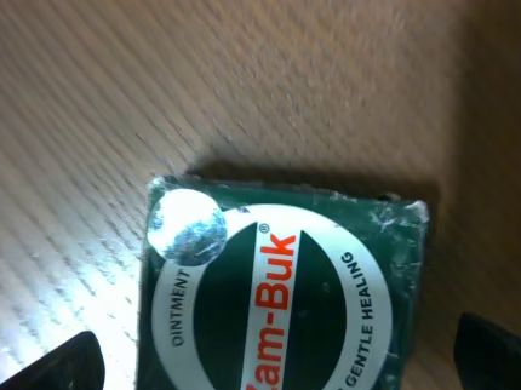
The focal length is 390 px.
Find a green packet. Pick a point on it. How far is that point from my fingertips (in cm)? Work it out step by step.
Where the fingertips would meet: at (267, 360), depth ≈ 9.5 cm
Green packet: at (284, 264), depth ≈ 8.8 cm
Forward = object depth - fingertip depth = 8.8 - 9.5 = -0.7 cm
Right of the fingertips ≈ 0.4 cm
Down from the fingertips ≈ -2.4 cm
Distance = √(forward² + right² + down²) = √((-0.7)² + 0.4² + (-2.4)²) = 2.5 cm
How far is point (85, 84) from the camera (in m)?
0.11
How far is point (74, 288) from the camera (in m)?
0.12
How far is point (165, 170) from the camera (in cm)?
11.1
